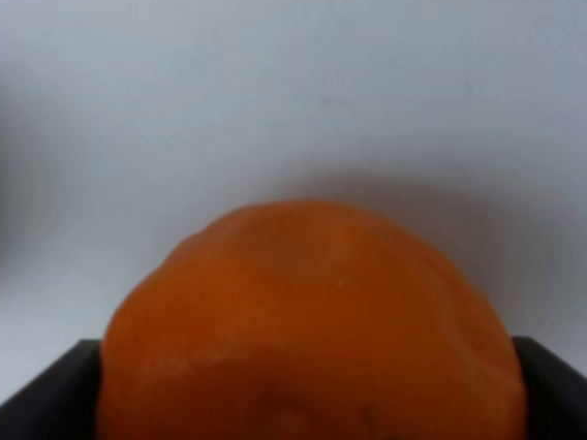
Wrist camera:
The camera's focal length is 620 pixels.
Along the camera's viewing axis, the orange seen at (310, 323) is 9 cm out.
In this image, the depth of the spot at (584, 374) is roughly 10 cm.
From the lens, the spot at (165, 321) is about 9 cm away.
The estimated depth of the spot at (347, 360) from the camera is 8 cm.
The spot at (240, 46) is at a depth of 13 cm.
